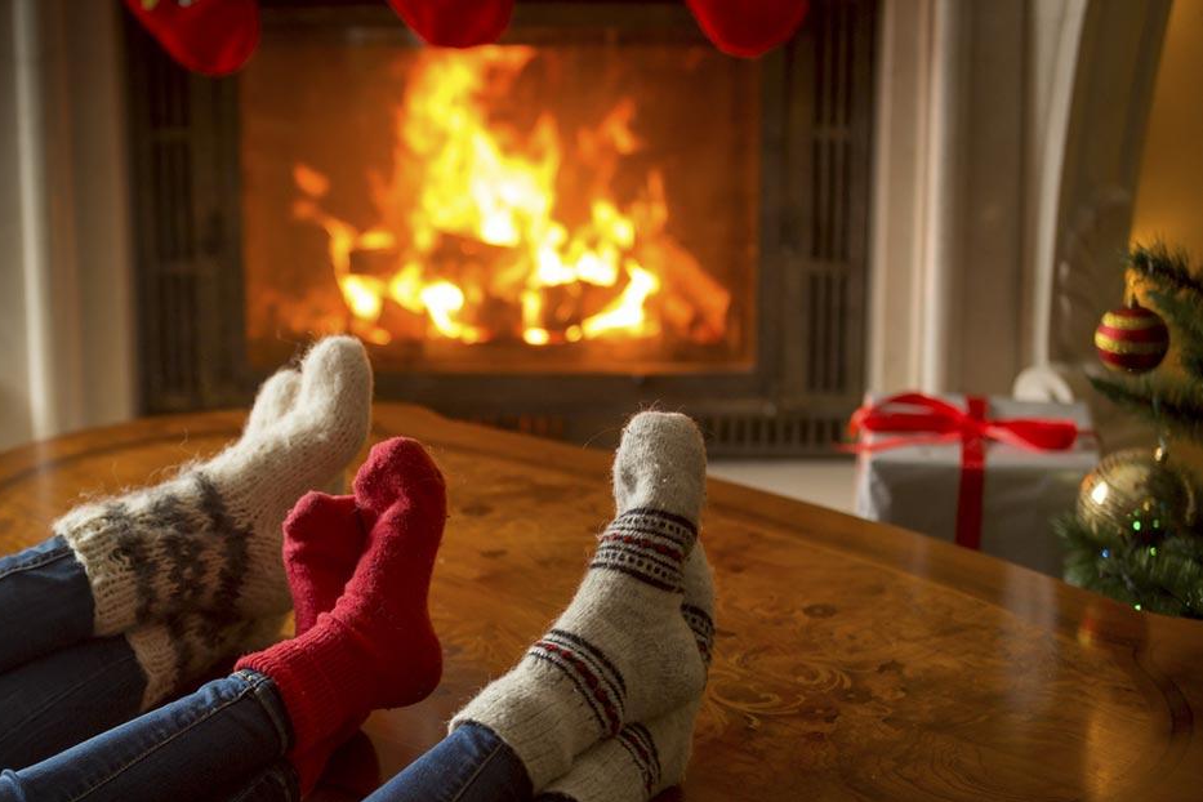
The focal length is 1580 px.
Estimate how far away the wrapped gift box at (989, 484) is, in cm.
181.5
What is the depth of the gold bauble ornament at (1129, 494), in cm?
159.4
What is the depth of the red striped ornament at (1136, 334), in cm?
160.7
